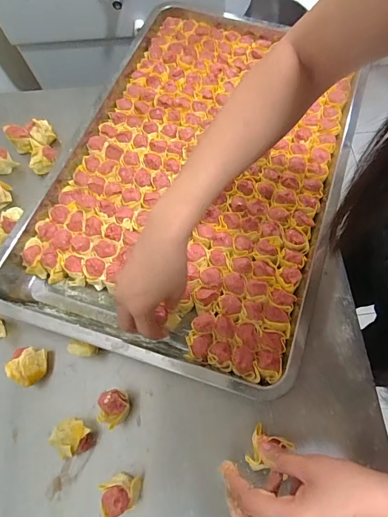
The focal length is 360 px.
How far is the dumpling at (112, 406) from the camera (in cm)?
40.9
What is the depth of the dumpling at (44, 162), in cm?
55.6
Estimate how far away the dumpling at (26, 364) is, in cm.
42.8
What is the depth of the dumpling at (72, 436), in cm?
39.5
